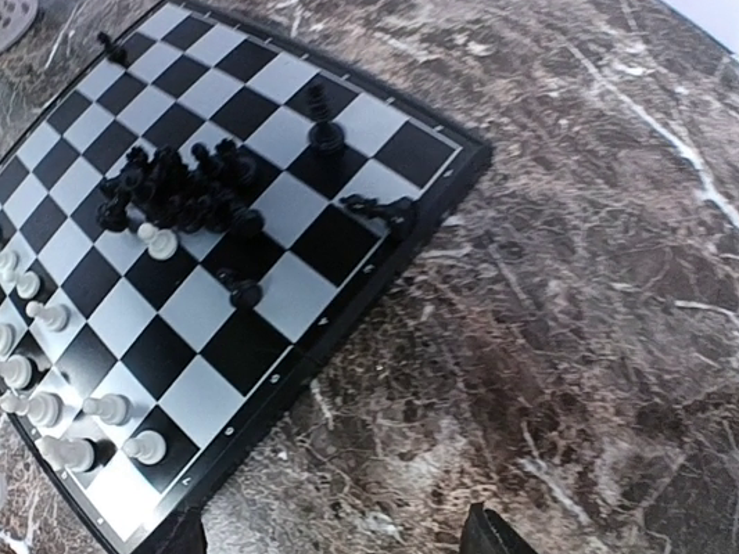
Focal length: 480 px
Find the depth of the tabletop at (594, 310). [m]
0.220 m.
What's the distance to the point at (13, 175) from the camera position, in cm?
About 26.1 cm.
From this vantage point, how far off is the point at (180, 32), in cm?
Looks like 28.7 cm.
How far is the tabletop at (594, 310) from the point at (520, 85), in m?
Approximately 0.143 m.
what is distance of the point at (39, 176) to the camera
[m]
That's 0.256 m.
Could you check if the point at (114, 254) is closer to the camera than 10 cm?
no
